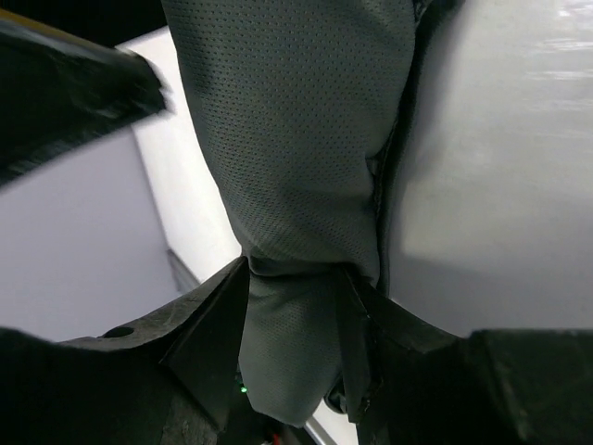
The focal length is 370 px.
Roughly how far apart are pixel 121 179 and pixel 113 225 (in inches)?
2.68

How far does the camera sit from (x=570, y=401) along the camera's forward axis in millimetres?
30

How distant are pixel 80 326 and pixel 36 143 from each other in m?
0.546

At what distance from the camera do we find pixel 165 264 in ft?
1.891

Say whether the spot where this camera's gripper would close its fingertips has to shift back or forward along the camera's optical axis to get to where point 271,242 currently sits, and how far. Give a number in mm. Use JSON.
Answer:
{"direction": "back", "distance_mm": 27}

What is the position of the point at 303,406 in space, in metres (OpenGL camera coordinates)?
(0.000, -0.081, -0.159)

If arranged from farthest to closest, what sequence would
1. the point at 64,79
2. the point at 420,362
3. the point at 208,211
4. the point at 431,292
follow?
the point at 208,211 > the point at 431,292 > the point at 64,79 > the point at 420,362

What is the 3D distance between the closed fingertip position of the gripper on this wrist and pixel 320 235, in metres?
0.034

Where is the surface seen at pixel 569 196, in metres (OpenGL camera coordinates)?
(0.057, 0.005, -0.078)

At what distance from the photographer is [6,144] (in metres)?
0.081

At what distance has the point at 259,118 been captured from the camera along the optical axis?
99 millimetres

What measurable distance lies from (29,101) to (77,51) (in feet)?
0.052

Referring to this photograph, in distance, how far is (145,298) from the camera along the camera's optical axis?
0.573 metres

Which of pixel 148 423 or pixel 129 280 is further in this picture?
pixel 129 280

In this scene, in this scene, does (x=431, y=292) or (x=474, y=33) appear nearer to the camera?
(x=474, y=33)

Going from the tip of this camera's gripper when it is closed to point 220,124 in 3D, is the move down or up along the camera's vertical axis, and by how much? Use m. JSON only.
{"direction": "up", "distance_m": 0.046}

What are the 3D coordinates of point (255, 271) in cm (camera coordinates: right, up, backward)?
(-1.8, -1.9, -13.7)

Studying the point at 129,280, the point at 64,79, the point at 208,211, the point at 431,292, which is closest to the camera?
the point at 64,79

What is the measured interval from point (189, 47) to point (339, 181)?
5.5cm

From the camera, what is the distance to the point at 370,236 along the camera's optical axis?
0.420 feet

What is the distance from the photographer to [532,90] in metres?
0.077

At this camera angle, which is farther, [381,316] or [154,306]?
[154,306]

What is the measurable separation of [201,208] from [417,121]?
0.257 meters

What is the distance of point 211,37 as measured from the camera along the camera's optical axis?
9.1 cm

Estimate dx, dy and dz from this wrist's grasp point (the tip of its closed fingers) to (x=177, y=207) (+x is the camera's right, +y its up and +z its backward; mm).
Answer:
(-138, 34, -262)

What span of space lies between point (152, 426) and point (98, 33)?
130 millimetres

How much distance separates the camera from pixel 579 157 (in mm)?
74
